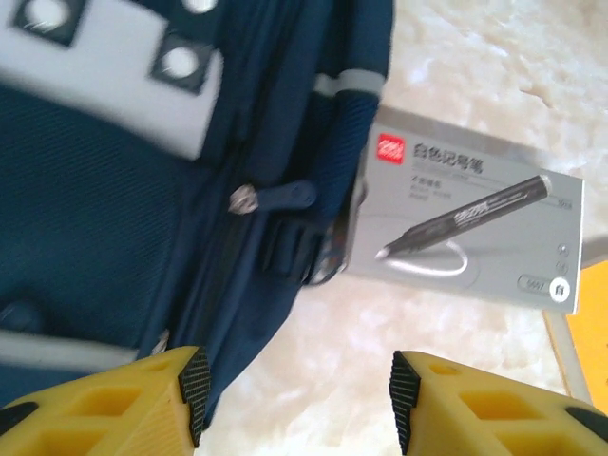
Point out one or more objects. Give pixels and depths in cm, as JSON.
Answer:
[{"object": "table", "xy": [456, 57], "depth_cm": 26.3}, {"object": "student bag", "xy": [95, 237], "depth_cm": 15.2}]

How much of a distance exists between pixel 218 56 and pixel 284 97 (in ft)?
0.123

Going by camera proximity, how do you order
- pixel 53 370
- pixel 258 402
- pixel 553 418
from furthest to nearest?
pixel 258 402
pixel 53 370
pixel 553 418

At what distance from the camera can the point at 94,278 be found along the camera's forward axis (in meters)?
0.151

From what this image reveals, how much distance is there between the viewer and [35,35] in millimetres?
165

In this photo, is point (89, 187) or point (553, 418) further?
point (89, 187)

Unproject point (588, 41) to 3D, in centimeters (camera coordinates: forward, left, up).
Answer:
(29.0, -22.7, 14.8)

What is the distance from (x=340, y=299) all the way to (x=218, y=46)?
0.154 m

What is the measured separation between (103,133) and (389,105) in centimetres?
17.5

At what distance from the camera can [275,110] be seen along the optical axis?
188mm

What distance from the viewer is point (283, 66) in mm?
191

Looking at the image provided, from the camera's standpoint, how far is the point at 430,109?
10.02 inches

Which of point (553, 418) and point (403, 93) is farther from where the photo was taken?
point (403, 93)

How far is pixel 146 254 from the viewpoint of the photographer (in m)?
0.159

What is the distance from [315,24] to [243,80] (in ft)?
0.161

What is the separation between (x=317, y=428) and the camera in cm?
21.6

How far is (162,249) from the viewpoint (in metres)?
0.161

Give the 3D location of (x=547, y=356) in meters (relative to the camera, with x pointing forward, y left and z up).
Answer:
(0.252, -0.170, -0.086)
